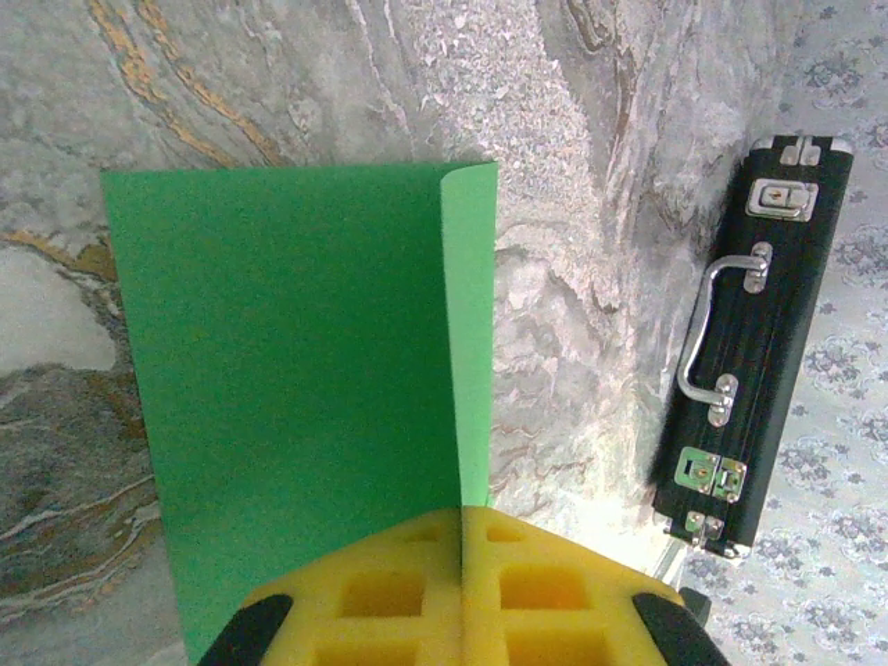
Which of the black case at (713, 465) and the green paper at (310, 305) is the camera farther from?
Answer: The black case.
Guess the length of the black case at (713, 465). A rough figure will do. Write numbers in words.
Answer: Two hundred ninety millimetres.
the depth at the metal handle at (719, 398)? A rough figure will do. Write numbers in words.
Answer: Three hundred sixty-six millimetres.
